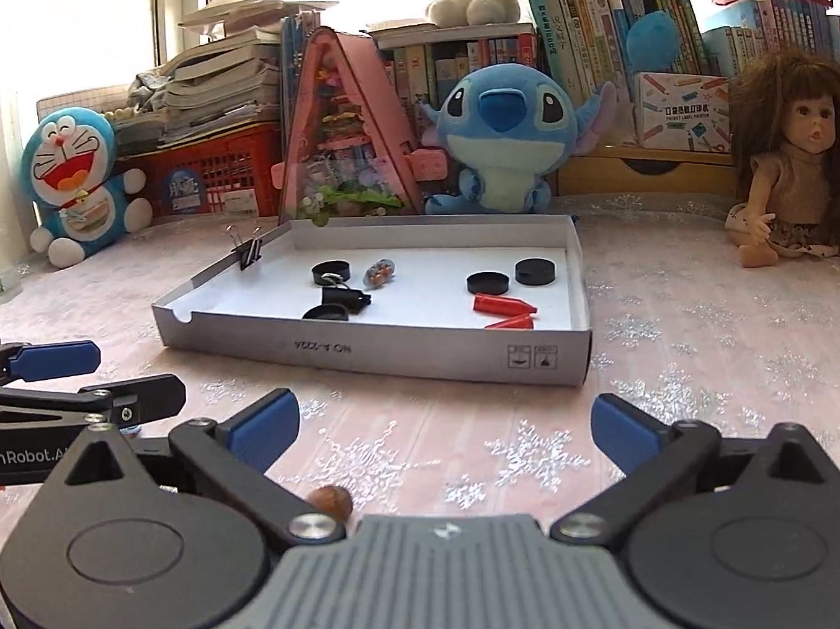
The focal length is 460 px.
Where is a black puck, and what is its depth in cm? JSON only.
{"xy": [491, 283], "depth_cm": 36.1}
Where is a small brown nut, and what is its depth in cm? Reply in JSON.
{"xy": [332, 501], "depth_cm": 16.3}
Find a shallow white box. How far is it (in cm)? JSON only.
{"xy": [198, 320], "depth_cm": 27.9}
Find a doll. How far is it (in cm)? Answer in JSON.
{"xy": [801, 149], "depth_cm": 37.0}
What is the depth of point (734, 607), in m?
0.035
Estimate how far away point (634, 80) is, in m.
0.505
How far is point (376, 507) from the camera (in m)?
0.176
